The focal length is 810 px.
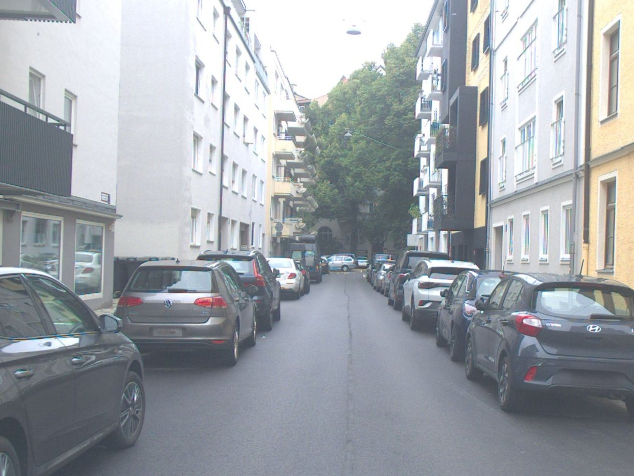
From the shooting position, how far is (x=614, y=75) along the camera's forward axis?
61.1 feet

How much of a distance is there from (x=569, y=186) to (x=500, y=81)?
1098cm

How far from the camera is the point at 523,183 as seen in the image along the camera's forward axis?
26.8m

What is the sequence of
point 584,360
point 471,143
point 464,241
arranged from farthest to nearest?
point 464,241 > point 471,143 > point 584,360

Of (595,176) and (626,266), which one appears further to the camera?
(595,176)

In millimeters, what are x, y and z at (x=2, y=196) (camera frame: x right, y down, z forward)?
(-5121, -638, 13678)

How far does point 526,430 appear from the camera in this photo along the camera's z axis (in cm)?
803

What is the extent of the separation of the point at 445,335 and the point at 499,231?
17.1 m

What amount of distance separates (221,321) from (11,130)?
3.70 meters

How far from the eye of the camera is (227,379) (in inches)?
436

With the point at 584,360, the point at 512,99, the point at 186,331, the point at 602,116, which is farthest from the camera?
the point at 512,99

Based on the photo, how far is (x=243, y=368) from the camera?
1156 centimetres

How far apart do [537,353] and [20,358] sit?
5.58 m

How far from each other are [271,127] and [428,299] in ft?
131

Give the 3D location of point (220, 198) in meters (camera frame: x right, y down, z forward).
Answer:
(-4.46, -1.72, 38.08)

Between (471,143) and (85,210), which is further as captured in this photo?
(471,143)

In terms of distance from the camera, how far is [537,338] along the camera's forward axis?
334 inches

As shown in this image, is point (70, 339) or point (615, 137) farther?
point (615, 137)

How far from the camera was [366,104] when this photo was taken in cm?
6723

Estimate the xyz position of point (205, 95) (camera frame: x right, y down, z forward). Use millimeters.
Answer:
(-4600, -5629, 34199)

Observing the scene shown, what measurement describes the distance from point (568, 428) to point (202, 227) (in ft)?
88.8

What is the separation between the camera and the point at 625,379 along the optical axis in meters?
8.35

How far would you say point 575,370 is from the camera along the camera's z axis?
8.42 meters
